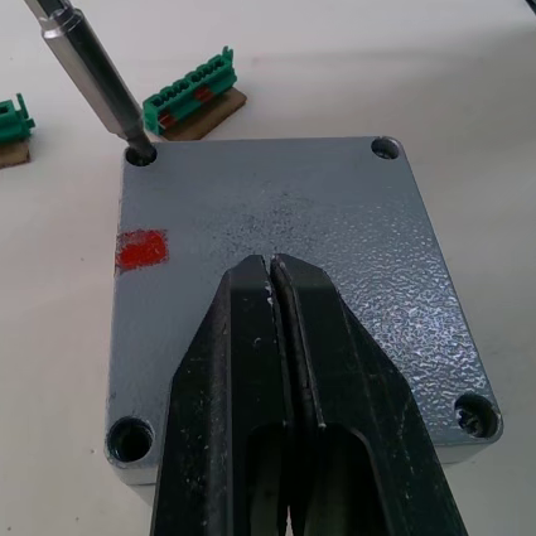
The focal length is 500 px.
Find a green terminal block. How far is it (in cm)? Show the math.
Pixel: (211, 78)
Endpoints: (182, 78), (201, 107)
Apparent size = sqrt((201 - 182)^2 + (107 - 78)^2) = 35 px
Actual size: about 1.3 cm
Depth = focal length * actual size / apparent size = 500 * 1.3 / 35 = 18.6 cm
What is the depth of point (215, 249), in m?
0.107
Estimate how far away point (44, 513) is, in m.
0.116
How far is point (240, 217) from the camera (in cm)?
11.2
